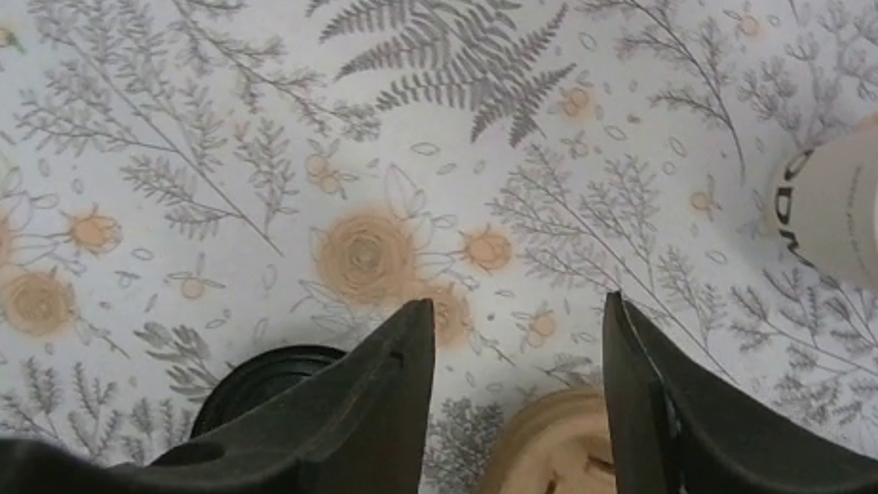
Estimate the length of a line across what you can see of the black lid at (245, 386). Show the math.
Real size ≈ 5.7 cm
Edges: (198, 413), (320, 346)
Size in pixels = sqrt((320 - 198)^2 + (413 - 346)^2) = 139 px
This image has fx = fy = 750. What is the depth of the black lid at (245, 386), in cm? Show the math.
Depth = focal length * real size / size in pixels = 750 * 5.7 / 139 = 30.8 cm
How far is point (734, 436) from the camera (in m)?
0.08
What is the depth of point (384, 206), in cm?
34.3
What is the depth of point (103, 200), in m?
0.32
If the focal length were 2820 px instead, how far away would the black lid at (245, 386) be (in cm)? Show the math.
Depth = focal length * real size / size in pixels = 2820 * 5.7 / 139 = 115.6 cm
